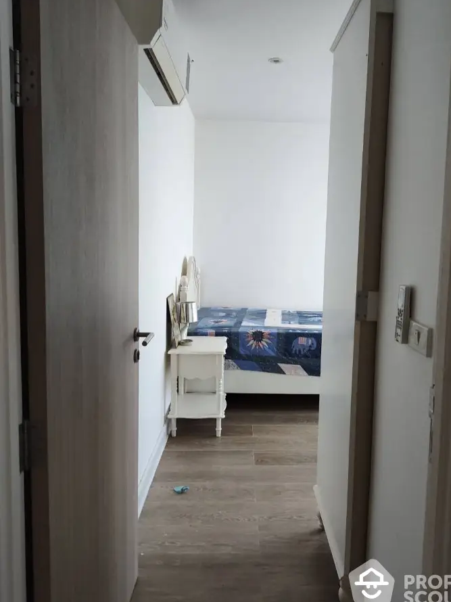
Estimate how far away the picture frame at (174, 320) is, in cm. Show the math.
Edges: (170, 294), (176, 347)
True size ≈ 37.3 cm
Size in pixels = √((176 - 170)² + (347 - 294)²) = 53 px
Focal length ≈ 450 px
Distance from the camera = focal length · true size / size in pixels = 450 · 37.3 / 53 = 316.7 cm
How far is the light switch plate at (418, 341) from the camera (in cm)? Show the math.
Edges: (411, 320), (430, 357)
True size ≈ 9.9 cm
Size in pixels = √((430 - 411)² + (357 - 320)²) = 42 px
Distance from the camera = focal length · true size / size in pixels = 450 · 9.9 / 42 = 106.1 cm
